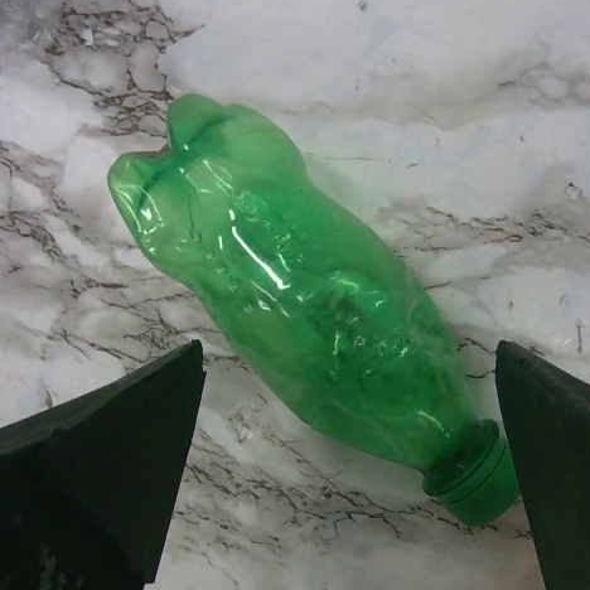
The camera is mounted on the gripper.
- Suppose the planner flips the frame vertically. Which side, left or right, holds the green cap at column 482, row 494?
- Right
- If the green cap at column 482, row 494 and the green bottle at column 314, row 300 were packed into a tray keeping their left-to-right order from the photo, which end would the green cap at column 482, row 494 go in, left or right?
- Right
